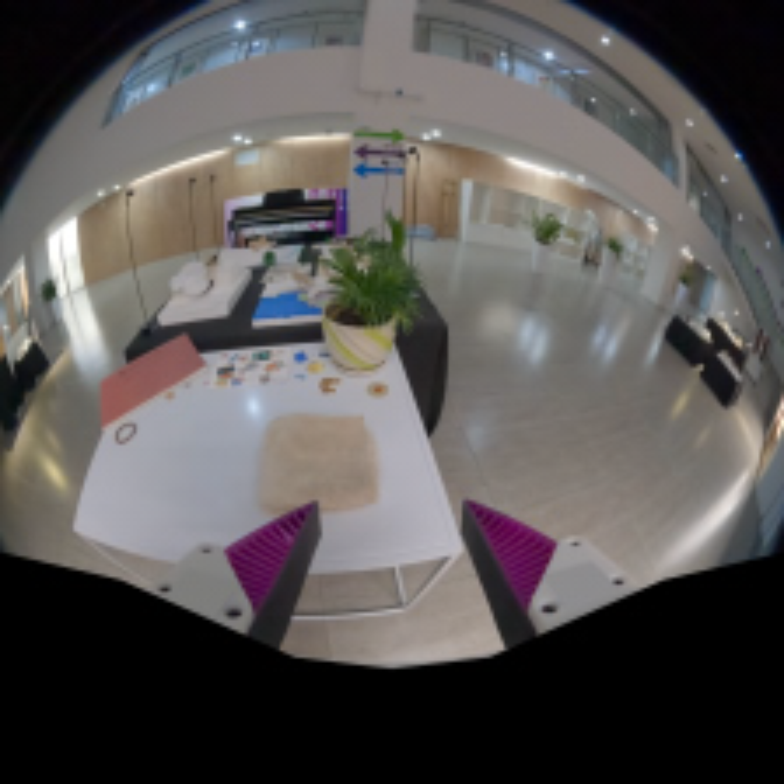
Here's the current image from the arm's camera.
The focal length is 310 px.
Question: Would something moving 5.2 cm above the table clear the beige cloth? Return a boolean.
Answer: True

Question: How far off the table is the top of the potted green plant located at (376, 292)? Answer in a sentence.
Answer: The top of the potted green plant located at (376, 292) is 29.8 cm above the table.

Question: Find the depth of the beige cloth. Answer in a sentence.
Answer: Judging by eye, the beige cloth is 51.9 cm from the camera.

